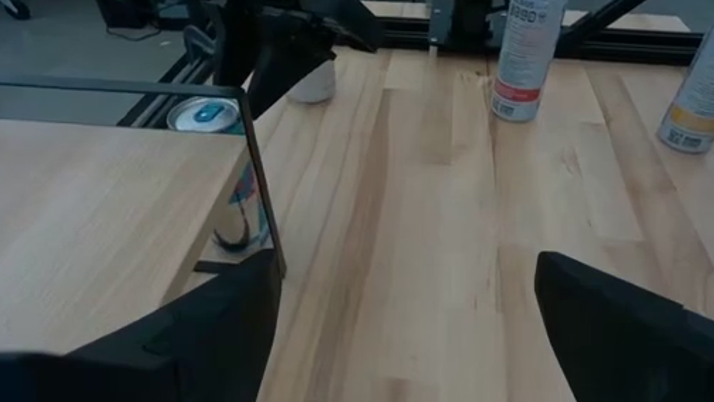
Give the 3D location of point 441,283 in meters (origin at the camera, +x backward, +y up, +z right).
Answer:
(-0.383, -0.070, 0.072)

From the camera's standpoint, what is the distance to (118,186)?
26.4 centimetres

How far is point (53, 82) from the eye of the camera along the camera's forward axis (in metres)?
0.287

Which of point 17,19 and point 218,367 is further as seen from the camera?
point 17,19

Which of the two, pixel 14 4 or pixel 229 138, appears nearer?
pixel 229 138

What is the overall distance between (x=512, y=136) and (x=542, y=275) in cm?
45.2

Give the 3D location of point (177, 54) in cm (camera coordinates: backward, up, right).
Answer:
(-265.6, 83.9, -102.5)

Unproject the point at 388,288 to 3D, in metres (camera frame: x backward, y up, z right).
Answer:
(-0.382, -0.072, 0.026)

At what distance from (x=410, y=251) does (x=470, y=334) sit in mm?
93

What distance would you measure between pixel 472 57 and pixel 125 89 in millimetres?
523

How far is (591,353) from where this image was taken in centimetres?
8.3

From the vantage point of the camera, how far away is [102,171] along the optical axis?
274mm

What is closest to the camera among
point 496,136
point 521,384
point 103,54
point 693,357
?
point 693,357

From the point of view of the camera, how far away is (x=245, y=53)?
363mm

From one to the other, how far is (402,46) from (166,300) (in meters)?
0.583

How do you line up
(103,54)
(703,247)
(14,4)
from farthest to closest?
1. (14,4)
2. (103,54)
3. (703,247)

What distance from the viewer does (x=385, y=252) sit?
410mm

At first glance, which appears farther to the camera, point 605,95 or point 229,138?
point 605,95

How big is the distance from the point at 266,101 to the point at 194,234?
5.48 inches

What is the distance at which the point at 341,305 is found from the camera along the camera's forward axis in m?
0.373

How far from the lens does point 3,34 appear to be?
2.901 m

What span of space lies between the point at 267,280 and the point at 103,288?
157 mm

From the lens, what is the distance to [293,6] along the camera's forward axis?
0.314 meters
